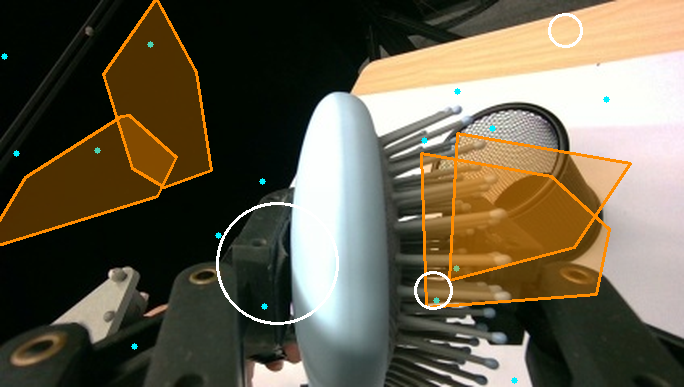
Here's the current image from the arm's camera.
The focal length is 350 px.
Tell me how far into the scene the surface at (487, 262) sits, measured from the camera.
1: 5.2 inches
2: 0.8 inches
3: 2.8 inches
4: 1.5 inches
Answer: 3
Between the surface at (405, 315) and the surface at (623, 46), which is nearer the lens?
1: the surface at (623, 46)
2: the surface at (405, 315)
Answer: 2
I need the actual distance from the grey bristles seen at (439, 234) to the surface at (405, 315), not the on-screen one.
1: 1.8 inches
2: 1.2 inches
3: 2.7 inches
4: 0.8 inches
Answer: 4
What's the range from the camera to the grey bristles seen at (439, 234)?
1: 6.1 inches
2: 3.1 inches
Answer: 2
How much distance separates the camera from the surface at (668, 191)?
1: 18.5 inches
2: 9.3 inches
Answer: 2
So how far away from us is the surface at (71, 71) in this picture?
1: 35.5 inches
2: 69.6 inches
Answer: 1
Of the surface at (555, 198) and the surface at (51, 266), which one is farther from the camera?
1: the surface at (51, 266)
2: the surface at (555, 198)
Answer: 1
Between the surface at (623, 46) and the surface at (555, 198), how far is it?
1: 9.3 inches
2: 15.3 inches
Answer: 1
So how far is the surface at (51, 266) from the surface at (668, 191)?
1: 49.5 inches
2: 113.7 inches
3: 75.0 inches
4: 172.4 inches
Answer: 1
